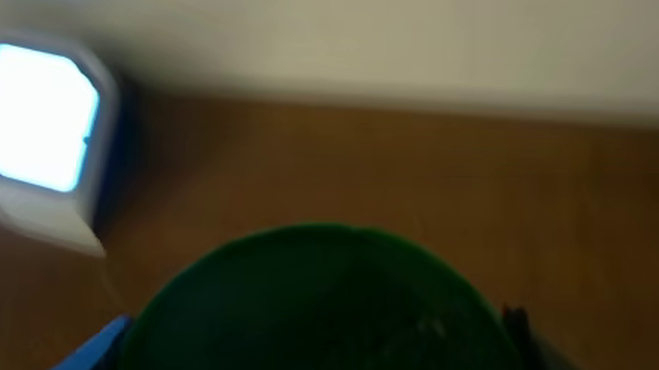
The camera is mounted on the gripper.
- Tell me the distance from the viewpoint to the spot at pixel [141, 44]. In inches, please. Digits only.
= 14.0
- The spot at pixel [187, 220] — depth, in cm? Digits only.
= 37.1
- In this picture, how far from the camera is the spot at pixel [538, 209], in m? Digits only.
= 0.380
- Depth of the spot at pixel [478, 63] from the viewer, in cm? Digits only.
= 35.3
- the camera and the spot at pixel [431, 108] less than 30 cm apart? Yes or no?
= No
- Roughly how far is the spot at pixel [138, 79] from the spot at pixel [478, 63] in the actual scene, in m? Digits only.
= 0.275
